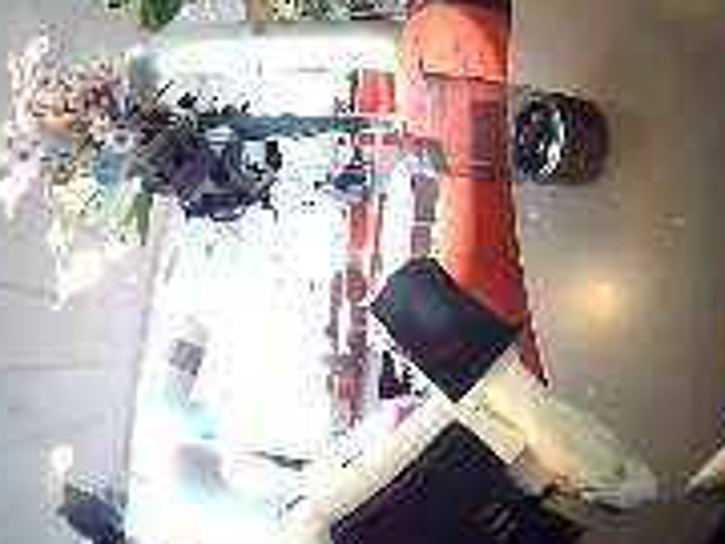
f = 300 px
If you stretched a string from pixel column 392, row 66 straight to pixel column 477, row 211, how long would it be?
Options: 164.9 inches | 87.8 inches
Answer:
87.8 inches
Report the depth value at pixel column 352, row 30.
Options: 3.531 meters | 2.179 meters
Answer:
2.179 meters
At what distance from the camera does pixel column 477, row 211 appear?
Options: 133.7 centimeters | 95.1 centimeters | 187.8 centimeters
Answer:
95.1 centimeters
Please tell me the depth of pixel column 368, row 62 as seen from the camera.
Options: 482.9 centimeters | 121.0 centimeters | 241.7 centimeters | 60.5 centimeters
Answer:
241.7 centimeters
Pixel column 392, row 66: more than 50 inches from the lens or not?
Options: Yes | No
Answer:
Yes
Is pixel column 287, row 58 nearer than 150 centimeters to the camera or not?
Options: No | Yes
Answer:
No
